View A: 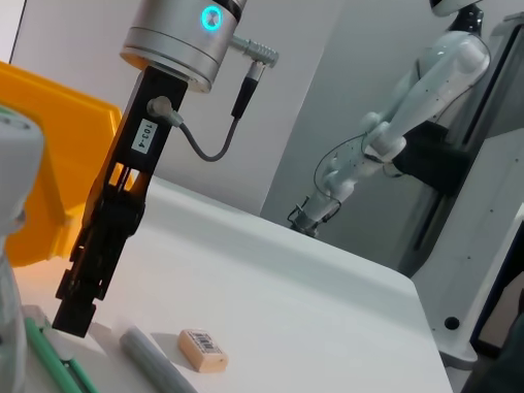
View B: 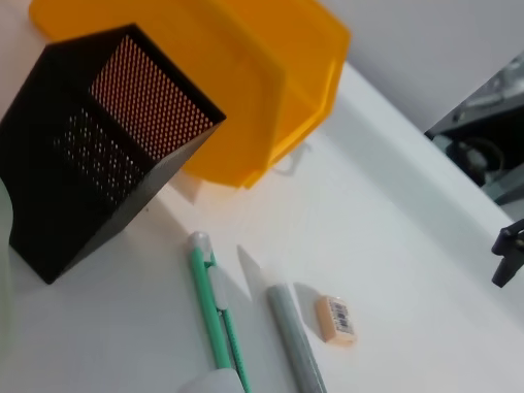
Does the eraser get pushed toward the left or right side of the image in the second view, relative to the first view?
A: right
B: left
A
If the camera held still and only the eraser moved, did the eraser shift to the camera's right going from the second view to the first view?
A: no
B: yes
A
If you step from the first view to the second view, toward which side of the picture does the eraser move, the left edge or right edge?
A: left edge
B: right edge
B
